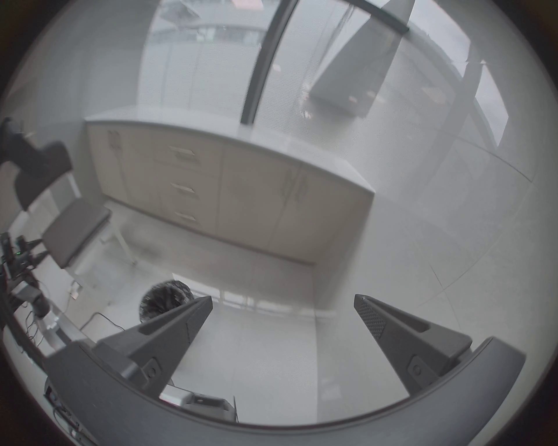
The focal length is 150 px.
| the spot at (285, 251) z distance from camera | 108.3 cm |
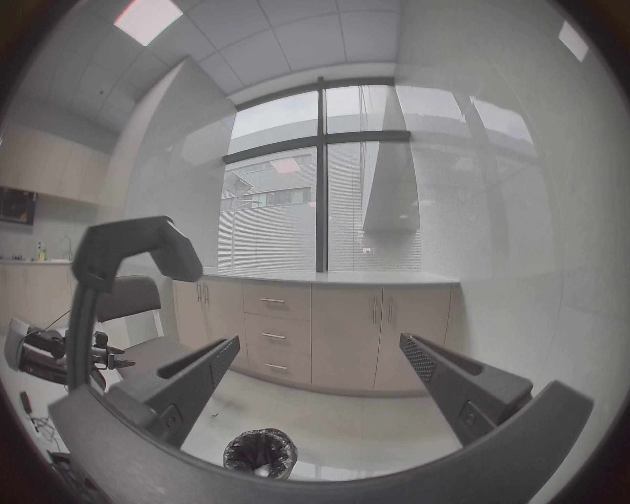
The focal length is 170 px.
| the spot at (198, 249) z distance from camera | 148.3 cm |
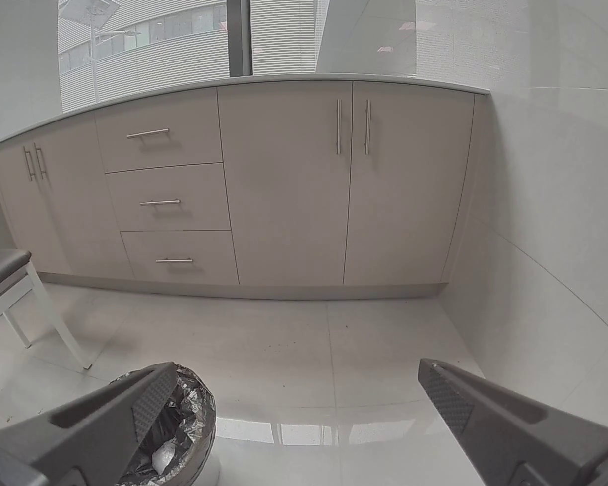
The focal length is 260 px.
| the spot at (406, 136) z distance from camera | 68.5 cm |
